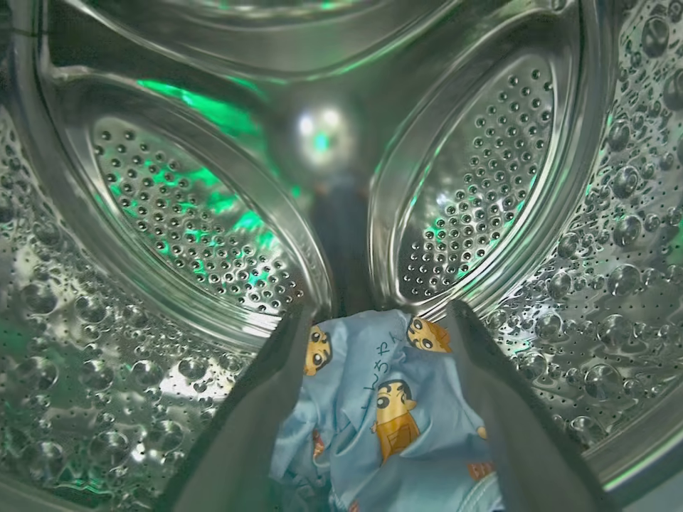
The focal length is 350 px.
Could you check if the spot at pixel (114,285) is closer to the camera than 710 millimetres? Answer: Yes.
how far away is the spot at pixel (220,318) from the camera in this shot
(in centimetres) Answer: 32.1 centimetres.
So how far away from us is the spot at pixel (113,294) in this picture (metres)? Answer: 0.282 metres.
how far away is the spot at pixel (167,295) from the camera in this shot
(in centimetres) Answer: 31.5 centimetres.
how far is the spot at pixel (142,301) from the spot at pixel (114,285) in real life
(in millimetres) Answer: 24 millimetres.
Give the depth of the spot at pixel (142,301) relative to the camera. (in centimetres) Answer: 29.9 centimetres.
